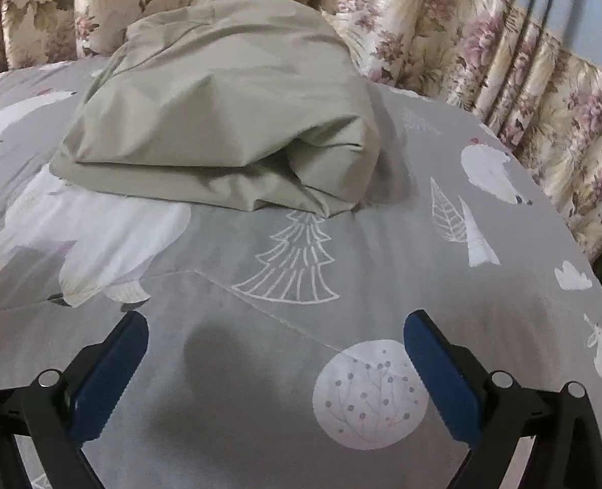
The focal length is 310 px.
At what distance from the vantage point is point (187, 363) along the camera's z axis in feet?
0.40

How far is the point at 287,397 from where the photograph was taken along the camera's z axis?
0.405ft

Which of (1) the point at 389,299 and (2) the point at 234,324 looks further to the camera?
(1) the point at 389,299

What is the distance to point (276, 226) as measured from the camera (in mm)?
188

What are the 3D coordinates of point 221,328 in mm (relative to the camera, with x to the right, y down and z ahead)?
(-36, 39, 138)

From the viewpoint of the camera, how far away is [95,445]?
3.40 inches

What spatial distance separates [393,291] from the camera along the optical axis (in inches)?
6.80

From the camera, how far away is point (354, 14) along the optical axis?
0.43 metres

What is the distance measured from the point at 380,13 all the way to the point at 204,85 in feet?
1.44

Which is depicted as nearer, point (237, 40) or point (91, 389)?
point (91, 389)

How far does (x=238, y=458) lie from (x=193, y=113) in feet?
0.55

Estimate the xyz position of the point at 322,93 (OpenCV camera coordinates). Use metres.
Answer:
(0.014, -0.087, 0.166)

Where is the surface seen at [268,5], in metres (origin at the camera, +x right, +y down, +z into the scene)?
(-0.029, -0.255, 0.262)

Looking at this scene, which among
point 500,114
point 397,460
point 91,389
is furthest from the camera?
point 500,114

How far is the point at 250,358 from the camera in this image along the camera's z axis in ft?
0.43

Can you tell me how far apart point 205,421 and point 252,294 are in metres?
0.07

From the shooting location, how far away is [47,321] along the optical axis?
0.370ft

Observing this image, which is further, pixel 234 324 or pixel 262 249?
pixel 262 249

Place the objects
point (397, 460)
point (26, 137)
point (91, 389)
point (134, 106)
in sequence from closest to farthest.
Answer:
point (91, 389)
point (397, 460)
point (134, 106)
point (26, 137)

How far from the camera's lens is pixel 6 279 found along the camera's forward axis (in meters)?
0.12

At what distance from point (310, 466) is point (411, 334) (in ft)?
0.22

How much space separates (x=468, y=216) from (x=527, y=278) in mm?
75

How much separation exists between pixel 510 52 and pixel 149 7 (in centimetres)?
66.8
